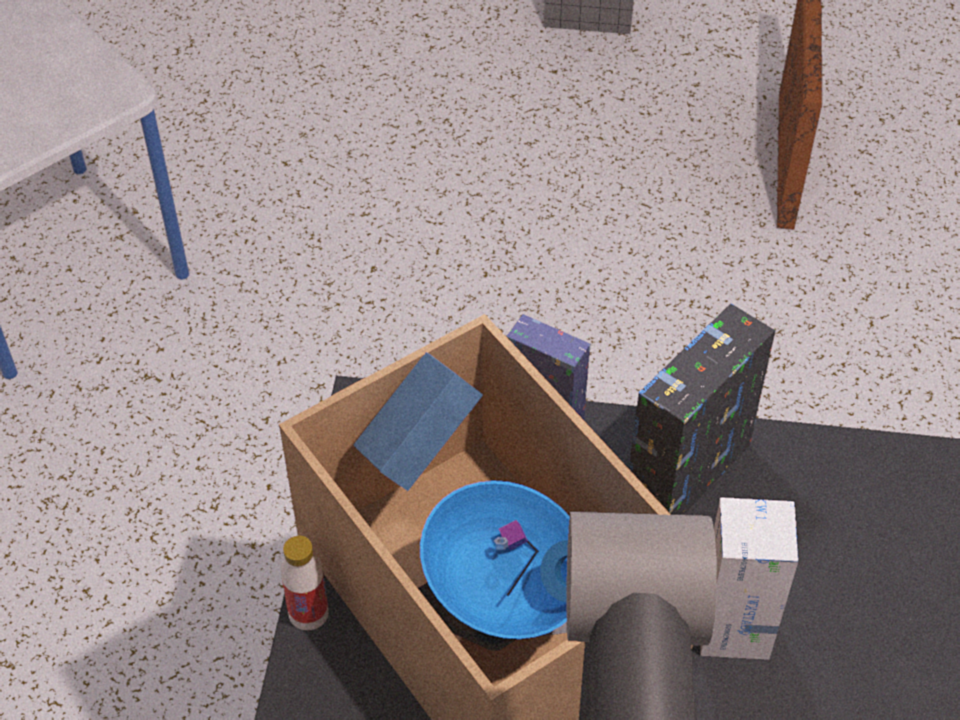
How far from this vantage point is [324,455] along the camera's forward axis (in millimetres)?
1703

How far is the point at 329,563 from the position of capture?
1.73 meters

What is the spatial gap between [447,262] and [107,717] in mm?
1100

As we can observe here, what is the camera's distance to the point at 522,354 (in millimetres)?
1760

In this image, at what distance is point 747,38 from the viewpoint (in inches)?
138.51

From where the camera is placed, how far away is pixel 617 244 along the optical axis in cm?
312.7

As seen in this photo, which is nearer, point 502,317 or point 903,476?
point 903,476

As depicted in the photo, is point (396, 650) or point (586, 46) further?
point (586, 46)

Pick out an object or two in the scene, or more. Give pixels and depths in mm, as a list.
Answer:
- bowl [491,570]: 1649 mm

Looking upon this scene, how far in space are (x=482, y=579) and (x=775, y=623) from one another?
1.011ft

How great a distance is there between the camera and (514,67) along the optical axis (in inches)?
136.15

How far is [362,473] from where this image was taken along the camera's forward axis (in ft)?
5.82

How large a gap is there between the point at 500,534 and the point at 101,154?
190.8 cm

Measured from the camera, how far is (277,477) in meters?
2.78

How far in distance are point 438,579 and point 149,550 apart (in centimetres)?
119.7

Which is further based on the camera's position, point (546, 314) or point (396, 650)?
point (546, 314)

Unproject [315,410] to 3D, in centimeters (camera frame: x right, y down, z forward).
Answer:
(-17.1, 5.2, 164.1)

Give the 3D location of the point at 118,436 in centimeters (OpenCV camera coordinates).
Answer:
(-64.8, 13.7, 283.5)
